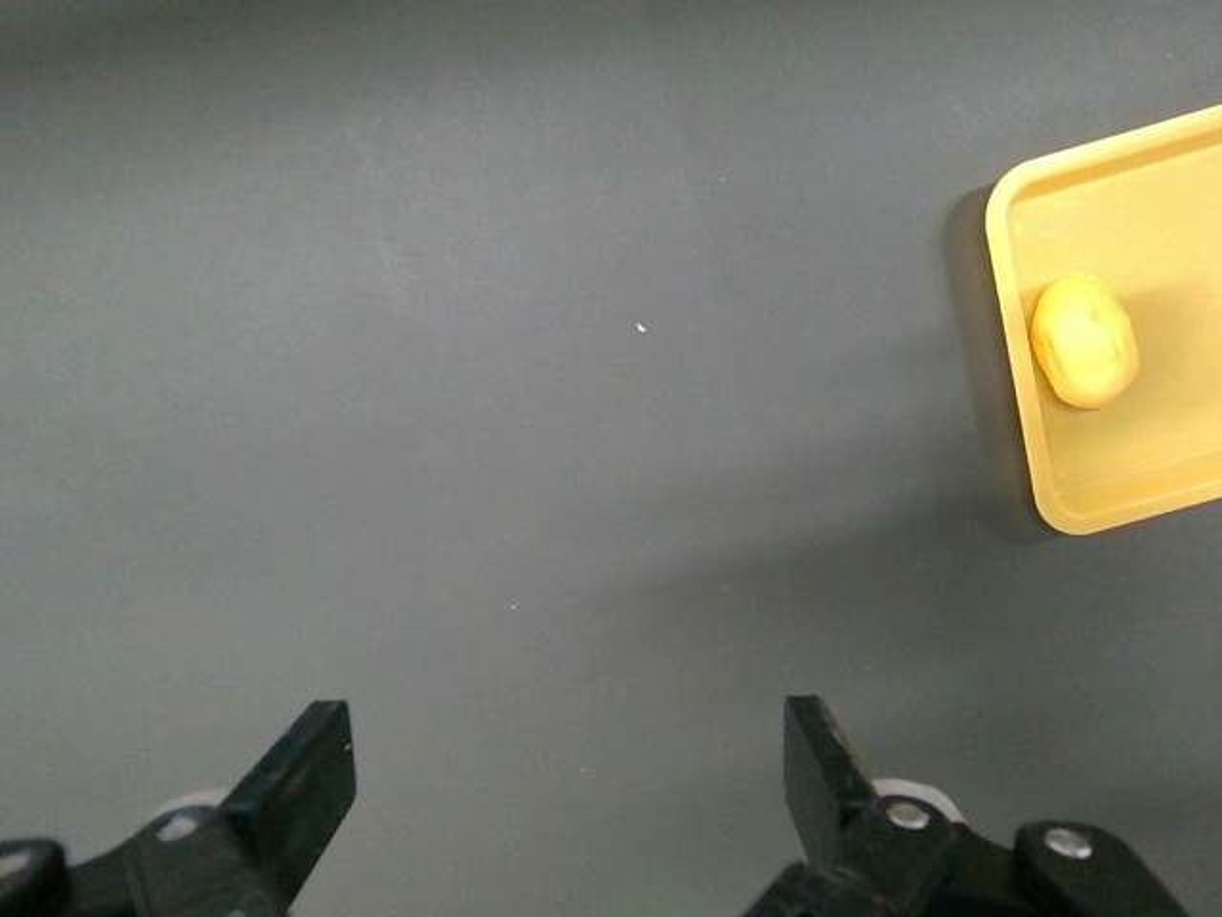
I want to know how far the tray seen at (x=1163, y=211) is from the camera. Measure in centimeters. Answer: Looks like 51.4 cm.
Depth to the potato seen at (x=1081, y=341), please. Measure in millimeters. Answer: The depth is 475 mm.
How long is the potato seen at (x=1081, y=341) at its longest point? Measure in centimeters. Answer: About 8.7 cm.
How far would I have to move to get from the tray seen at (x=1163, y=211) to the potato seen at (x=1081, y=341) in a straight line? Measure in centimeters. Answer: Just about 13.4 cm.
